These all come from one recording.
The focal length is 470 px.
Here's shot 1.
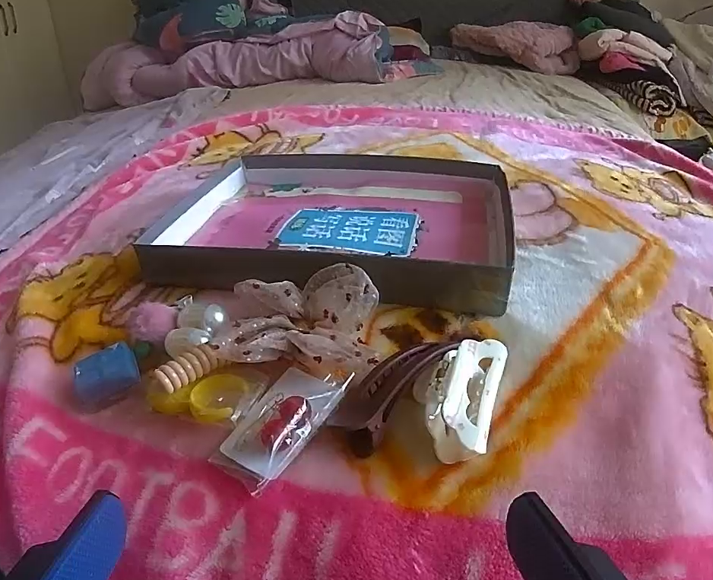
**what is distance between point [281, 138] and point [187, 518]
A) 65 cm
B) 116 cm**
A)

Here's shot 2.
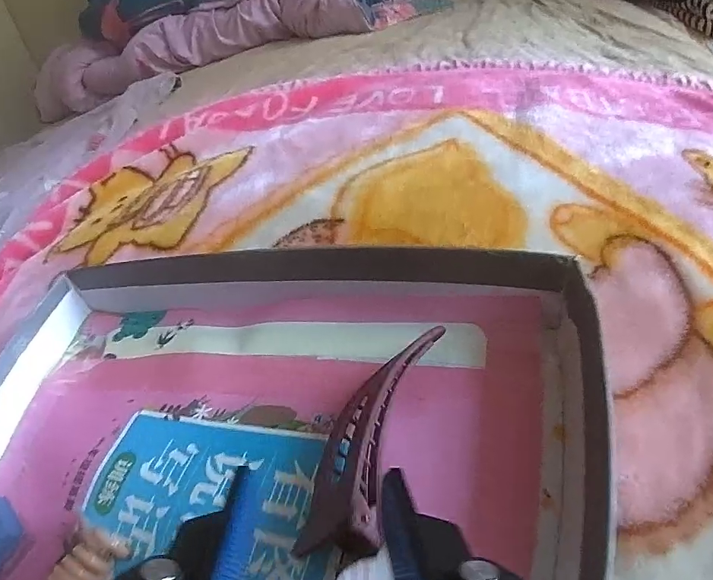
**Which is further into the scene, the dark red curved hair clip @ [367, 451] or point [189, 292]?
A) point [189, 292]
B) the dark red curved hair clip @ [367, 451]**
A)

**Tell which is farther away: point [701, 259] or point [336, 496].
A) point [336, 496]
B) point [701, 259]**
B)

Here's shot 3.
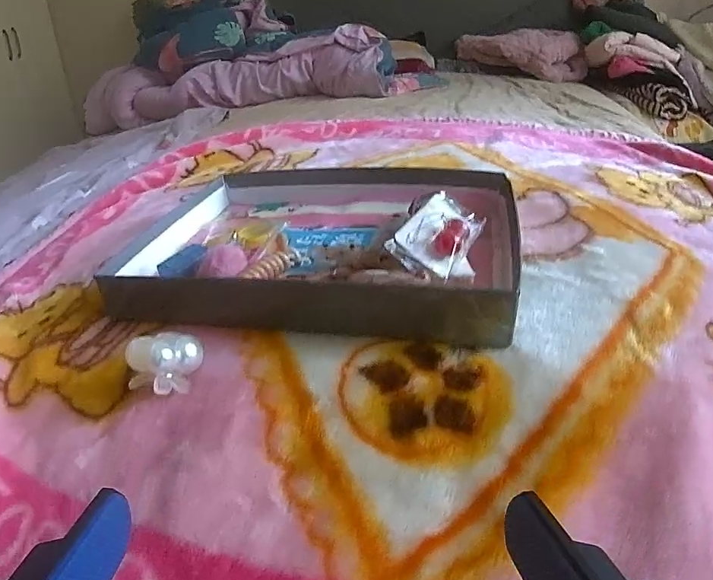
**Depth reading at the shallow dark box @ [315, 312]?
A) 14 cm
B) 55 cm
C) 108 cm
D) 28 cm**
D)

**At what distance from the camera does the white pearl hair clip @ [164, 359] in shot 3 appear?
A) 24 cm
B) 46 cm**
A)

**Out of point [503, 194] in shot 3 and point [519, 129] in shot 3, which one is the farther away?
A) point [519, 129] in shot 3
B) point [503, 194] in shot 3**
A)

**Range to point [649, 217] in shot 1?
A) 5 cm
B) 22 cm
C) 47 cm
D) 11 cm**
C)

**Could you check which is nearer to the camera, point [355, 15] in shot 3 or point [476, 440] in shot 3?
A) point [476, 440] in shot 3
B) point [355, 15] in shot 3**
A)

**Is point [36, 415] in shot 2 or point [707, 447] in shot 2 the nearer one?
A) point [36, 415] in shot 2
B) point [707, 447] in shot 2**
B)

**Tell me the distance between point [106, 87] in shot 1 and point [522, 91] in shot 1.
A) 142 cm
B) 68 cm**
A)

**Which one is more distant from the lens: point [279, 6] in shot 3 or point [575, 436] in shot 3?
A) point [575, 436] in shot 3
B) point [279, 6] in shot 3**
B)

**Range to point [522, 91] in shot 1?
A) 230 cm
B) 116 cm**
B)

